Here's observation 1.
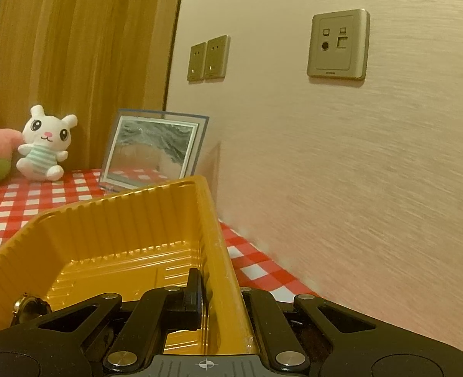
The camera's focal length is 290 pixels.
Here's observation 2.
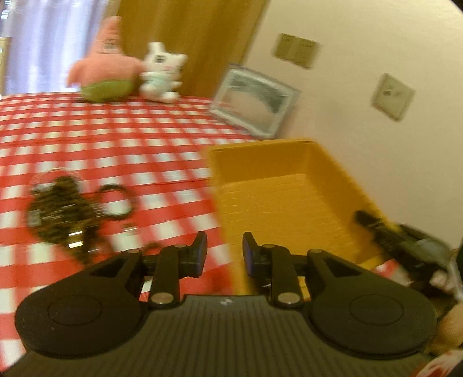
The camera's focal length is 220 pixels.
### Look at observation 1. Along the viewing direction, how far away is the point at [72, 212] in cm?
25.6 centimeters

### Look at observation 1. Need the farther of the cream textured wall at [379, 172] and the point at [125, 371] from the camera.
the cream textured wall at [379, 172]

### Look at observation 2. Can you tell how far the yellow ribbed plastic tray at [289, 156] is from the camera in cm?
39.3 centimeters

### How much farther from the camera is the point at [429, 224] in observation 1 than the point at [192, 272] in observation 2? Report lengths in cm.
11.9 centimeters

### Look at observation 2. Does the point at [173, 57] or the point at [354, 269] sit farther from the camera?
the point at [173, 57]

